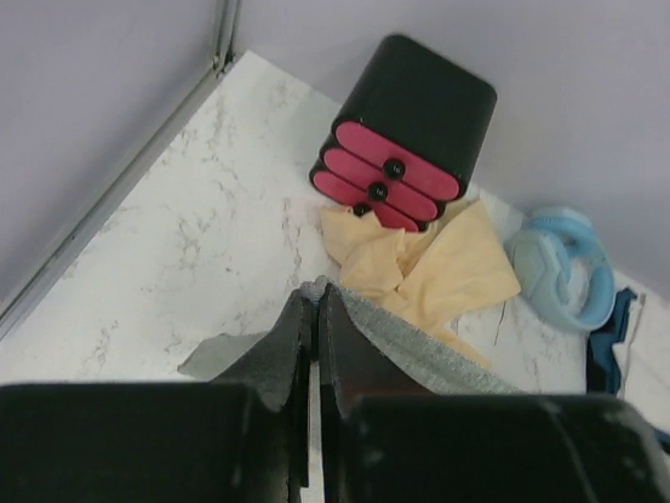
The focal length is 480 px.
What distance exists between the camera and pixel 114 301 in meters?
0.588

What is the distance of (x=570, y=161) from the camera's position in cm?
74.9

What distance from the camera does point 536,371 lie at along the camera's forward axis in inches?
29.72

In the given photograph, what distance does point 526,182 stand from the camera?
0.815 metres

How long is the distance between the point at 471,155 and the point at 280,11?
37.7cm

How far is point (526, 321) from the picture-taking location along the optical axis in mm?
785

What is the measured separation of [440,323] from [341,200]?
0.236 m

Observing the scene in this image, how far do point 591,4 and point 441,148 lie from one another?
0.780ft

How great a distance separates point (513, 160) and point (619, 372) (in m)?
0.374

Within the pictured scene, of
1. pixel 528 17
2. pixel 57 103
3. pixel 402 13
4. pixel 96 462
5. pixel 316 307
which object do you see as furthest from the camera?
pixel 402 13

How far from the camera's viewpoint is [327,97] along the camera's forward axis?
2.728 feet

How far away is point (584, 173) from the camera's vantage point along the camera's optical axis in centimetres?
75.4

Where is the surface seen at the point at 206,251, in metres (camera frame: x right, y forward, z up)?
(-0.178, 0.652, 0.000)

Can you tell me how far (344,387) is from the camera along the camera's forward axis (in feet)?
0.249

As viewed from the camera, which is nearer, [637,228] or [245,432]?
[245,432]

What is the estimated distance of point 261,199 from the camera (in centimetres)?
71.1

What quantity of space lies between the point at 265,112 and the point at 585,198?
0.549m

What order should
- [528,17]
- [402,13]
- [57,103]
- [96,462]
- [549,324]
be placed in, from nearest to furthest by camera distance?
1. [96,462]
2. [57,103]
3. [528,17]
4. [402,13]
5. [549,324]

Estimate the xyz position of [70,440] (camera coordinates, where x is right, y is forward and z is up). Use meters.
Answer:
(-0.018, 0.031, -0.013)

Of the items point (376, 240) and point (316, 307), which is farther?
point (376, 240)

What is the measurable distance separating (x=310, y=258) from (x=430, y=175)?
212mm

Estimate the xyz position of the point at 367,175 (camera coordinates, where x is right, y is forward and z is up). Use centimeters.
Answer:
(4.5, 66.0, 10.6)

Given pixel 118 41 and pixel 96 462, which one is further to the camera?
pixel 118 41
